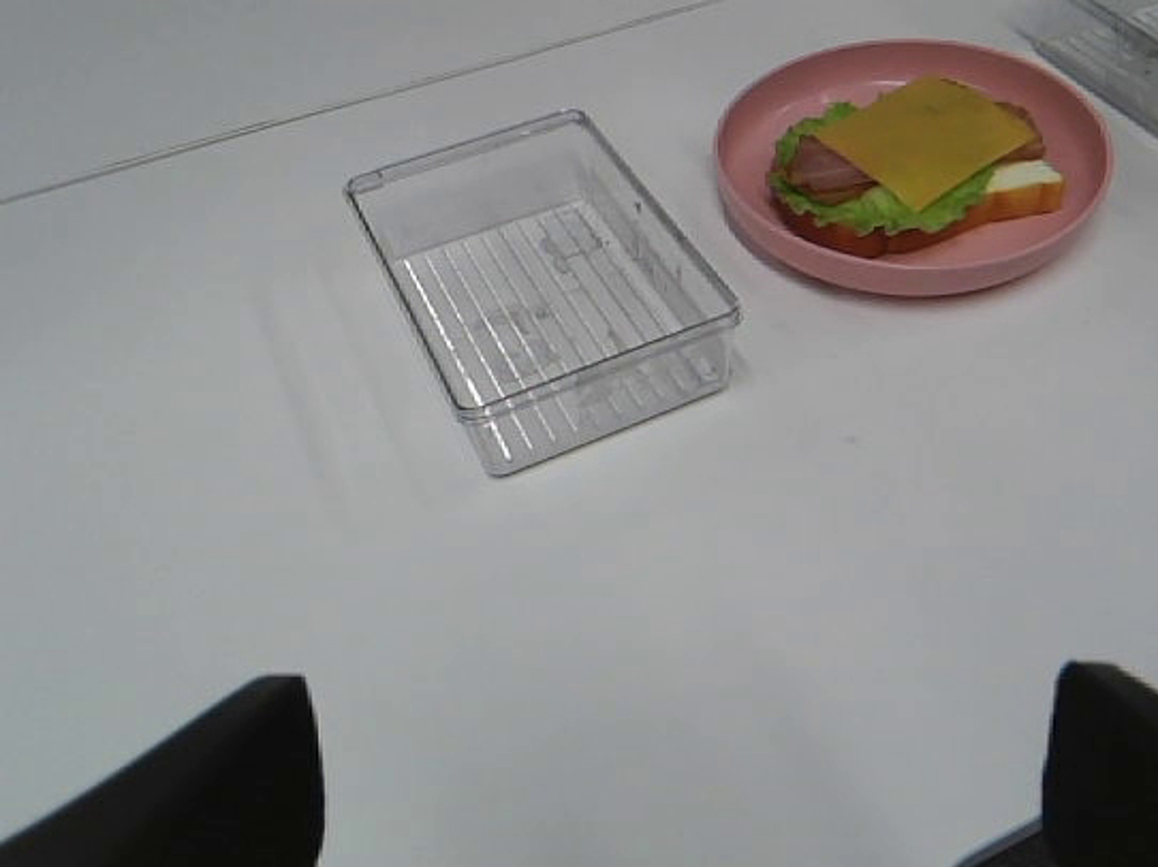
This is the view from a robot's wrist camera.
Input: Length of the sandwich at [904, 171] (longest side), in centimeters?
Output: 14.4 centimetres
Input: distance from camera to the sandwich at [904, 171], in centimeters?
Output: 53.9 centimetres
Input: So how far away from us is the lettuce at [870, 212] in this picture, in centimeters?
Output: 53.3 centimetres
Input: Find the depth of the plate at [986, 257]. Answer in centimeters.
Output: 53.9 centimetres
